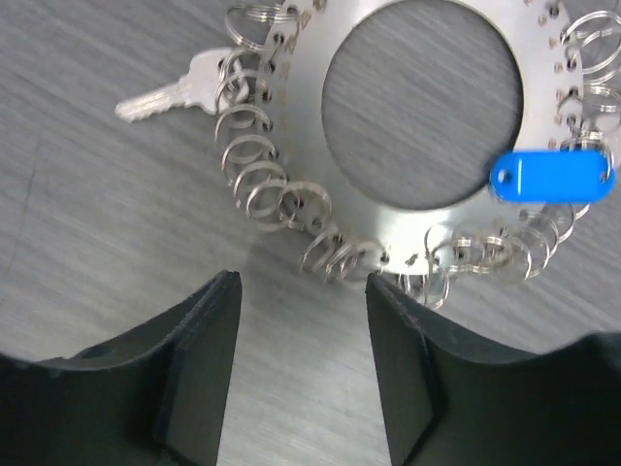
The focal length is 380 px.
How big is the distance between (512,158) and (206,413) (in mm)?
155

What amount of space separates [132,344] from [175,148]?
101mm

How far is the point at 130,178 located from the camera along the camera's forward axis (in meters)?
0.16

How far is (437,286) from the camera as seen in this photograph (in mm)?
177

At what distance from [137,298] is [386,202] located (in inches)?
4.65

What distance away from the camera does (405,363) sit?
0.09m

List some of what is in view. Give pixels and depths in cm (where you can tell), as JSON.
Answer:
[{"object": "blue tag", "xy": [551, 177], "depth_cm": 16.3}, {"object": "flat metal ring", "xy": [408, 228]}]

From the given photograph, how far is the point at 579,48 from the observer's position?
0.542 feet

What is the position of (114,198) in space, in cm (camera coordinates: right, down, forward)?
(-8.3, -1.5, 16.0)

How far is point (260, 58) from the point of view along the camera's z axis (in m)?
0.16

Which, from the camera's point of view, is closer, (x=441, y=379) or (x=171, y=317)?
(x=441, y=379)

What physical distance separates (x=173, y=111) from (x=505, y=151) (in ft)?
0.48

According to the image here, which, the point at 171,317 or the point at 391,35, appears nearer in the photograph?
the point at 171,317

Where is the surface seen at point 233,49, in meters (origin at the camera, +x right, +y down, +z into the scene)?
(-0.032, -0.075, 0.154)

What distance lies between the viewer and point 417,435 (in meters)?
0.08

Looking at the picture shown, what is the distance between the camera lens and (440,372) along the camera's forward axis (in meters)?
0.07

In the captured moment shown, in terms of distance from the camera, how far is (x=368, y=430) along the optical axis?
186 mm

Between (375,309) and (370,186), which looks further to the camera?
(370,186)
